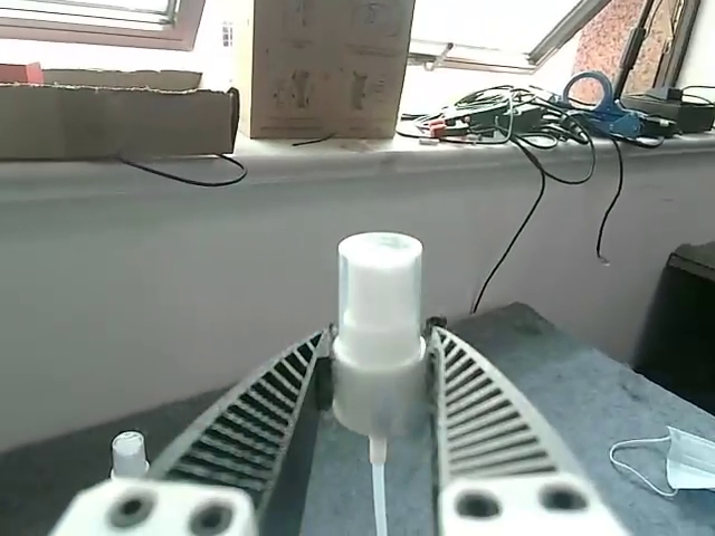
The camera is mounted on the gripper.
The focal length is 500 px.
**How much further from the camera does the spot at pixel <451, 248> appear to be than the face mask seen at <669, 461> (cm)?**
~18.8 centimetres

**Report the depth value at the spot at pixel <198, 446>. Measure in cm.**
~9.2 centimetres

**Give the range difference of the spot at pixel <177, 84> relative to the spot at pixel <385, 369>. Measure in cm.**
~34.2 centimetres

**What's the depth of the spot at pixel <677, 453> in this frame (cm)?**
~51.9 centimetres

**Please give distance of the face mask seen at <669, 461> from the spot at pixel <368, 307>. Measure in cm.**
~53.8 centimetres

**Judging by depth only, is the spot at pixel <615, 101> nearer to the viewer than the spot at pixel <368, 307>?**
no

